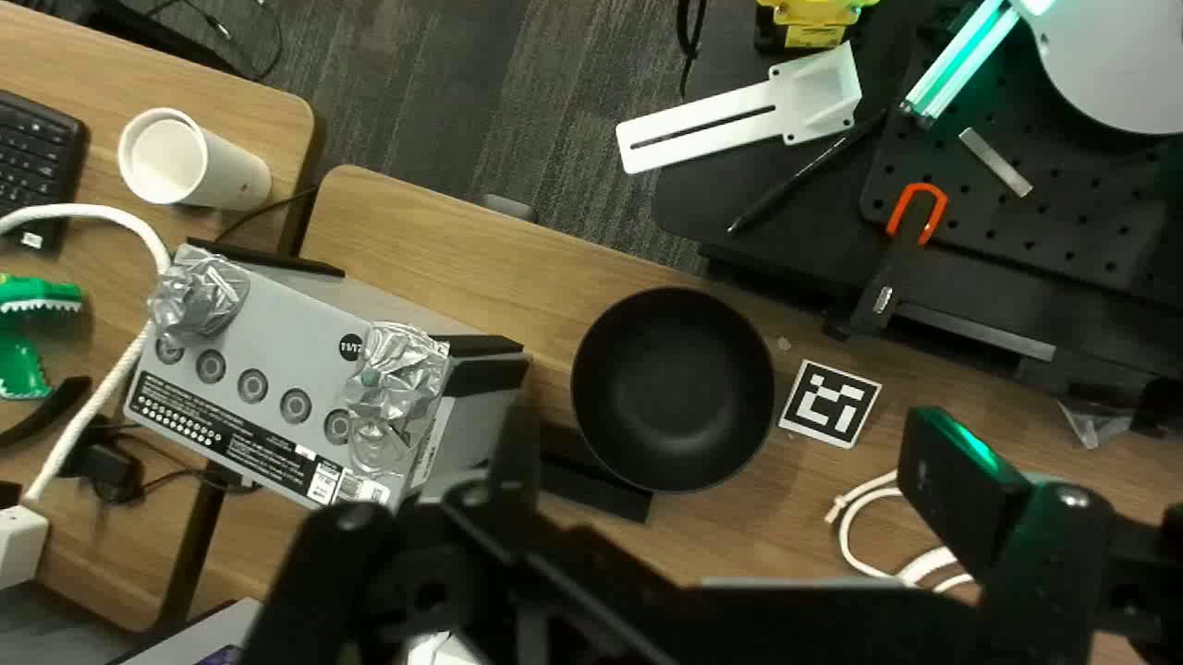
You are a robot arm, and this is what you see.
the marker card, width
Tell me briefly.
Approximately 66mm.

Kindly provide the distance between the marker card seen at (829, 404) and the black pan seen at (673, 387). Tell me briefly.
Best guess: 134mm.

